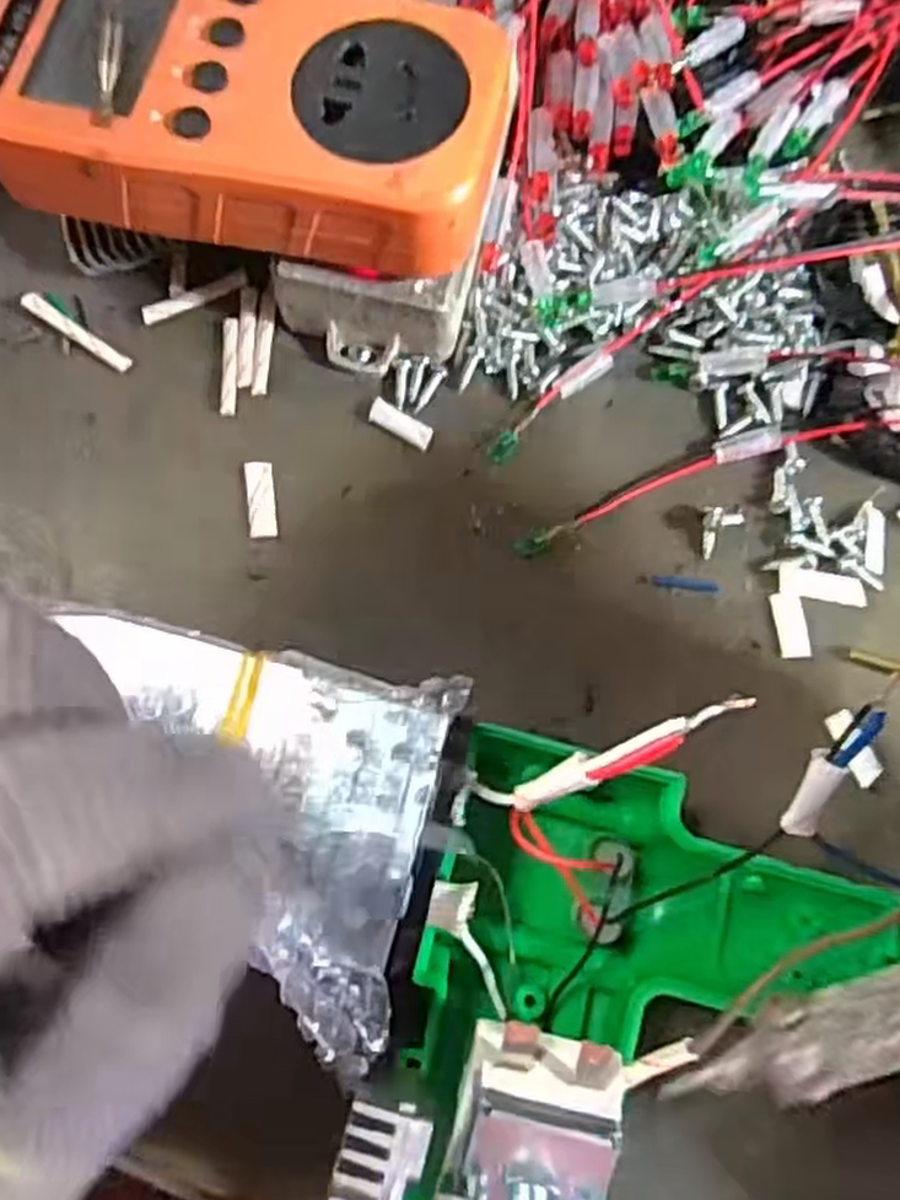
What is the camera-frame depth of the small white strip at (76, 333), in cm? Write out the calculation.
Edges: (22, 294), (128, 371)
Physical size parallel to the image plane ~ 3.9 cm
Size in pixels = sqrt((128 - 22)**2 + (371 - 294)**2) = 131 px
Focal length ~ 900 px
Distance = focal length * physical size / size in pixels = 900 * 3.9 / 131 = 26.8 cm
